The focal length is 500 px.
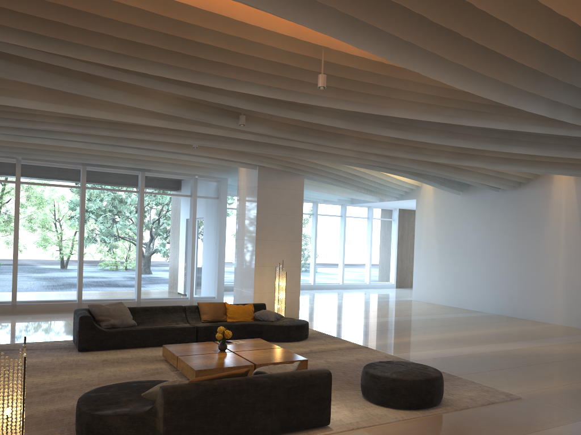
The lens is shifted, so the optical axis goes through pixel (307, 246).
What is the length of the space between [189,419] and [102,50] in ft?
11.6

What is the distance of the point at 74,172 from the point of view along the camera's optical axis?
482 inches

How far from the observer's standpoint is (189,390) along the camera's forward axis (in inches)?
168

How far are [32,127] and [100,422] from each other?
18.5ft

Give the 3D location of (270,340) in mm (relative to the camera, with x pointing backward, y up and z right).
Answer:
(-9130, -1702, -671)

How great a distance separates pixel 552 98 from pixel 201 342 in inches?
231

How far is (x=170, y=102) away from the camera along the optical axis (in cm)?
649

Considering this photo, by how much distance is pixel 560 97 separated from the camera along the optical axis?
5.82 metres

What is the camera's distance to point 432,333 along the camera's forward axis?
10.7 m

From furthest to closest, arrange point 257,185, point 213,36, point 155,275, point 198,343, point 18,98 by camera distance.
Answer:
point 155,275
point 257,185
point 198,343
point 18,98
point 213,36

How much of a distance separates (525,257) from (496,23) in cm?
1024

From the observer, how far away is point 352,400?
5.89 m

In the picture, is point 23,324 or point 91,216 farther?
point 91,216

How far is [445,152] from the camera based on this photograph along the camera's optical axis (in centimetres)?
952

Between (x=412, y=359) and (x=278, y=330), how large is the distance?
244 cm

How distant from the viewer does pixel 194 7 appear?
4.65 meters

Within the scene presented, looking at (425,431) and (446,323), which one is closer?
(425,431)

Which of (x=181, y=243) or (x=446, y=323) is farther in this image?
(x=181, y=243)

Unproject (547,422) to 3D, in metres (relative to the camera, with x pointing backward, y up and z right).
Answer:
(-5.44, -1.90, 2.59)

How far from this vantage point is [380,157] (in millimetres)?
9886

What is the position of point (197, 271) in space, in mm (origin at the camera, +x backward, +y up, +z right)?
(-13825, -675, -3043)

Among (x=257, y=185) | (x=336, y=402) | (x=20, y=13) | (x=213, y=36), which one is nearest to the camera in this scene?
(x=20, y=13)

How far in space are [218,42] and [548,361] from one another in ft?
23.6
